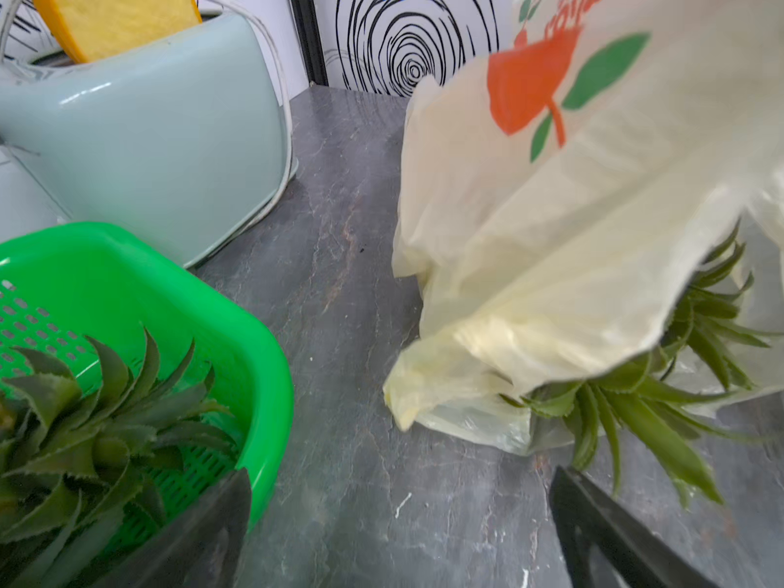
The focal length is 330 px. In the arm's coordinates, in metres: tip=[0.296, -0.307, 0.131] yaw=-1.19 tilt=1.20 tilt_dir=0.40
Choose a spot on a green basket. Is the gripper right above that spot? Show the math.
Green basket: at (263, 351)
Spot straight below the gripper: (411, 546)
Gap right in the image ≈ -0.068 m
Gap up in the image ≈ 0.064 m
Image right, in the arm's axes = (cos(yaw), sin(yaw)) = (cos(-1.19), sin(-1.19)) = (0.372, -0.928)
Image up, in the arm's axes = (-sin(yaw), cos(yaw)) = (0.928, 0.372)
Move = gap right × image right + gap up × image up = -0.068 × (0.372, -0.928) + 0.064 × (0.928, 0.372) = (0.034, 0.087) m
Goal = tip + move = (0.296, -0.307) + (0.034, 0.087) = (0.330, -0.220) m
Distance to move = √(0.034² + 0.087²) = 0.093 m
Lined up (within 0.02 m)? 0.093 ≥ 0.02, so no
